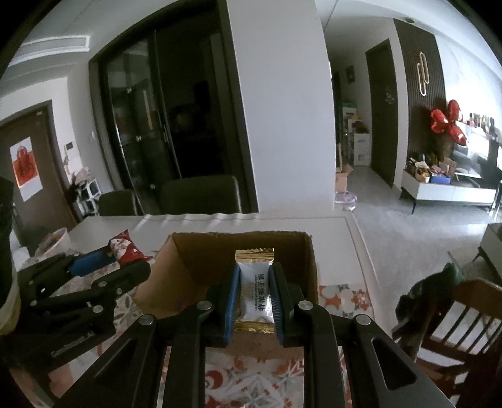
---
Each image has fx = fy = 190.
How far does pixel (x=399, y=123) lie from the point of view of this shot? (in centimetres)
166.2
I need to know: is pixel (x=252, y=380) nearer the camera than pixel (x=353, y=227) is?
Yes.
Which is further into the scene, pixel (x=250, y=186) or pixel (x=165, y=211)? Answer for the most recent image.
pixel (x=250, y=186)
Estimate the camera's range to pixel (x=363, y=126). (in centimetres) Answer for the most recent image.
284.0
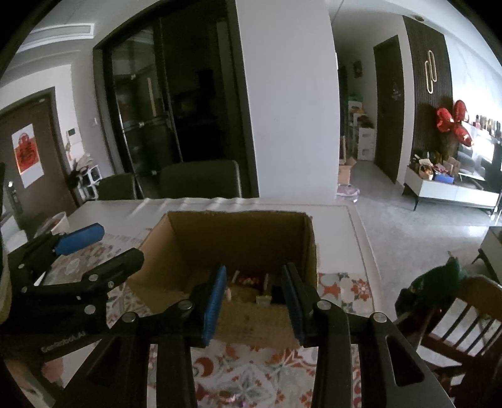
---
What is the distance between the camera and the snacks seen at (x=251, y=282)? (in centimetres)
32.8
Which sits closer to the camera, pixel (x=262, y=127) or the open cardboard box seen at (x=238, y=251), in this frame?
open cardboard box seen at (x=238, y=251)
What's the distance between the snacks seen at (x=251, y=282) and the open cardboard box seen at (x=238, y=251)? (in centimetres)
6.2
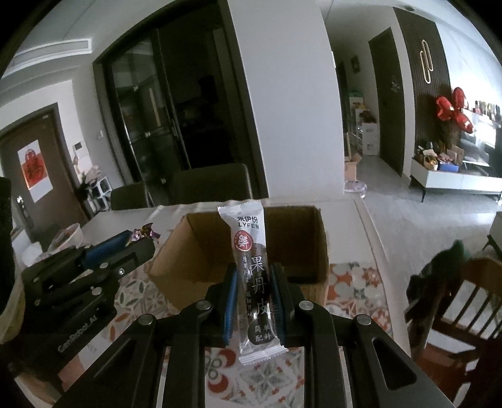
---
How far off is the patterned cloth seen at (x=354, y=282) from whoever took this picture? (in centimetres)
31.2
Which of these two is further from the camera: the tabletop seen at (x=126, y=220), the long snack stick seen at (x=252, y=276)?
tabletop
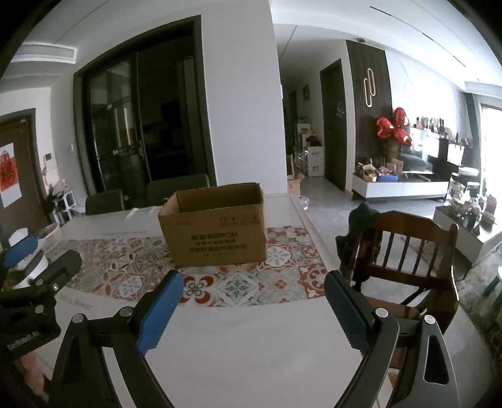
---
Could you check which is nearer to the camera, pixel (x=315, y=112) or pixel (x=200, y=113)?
pixel (x=200, y=113)
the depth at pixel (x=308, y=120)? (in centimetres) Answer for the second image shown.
110.6
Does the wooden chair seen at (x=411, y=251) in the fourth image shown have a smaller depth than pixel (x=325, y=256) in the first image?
No.
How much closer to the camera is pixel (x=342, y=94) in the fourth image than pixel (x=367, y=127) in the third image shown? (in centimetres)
39.3
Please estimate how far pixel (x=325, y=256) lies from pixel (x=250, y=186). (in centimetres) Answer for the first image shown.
106.6
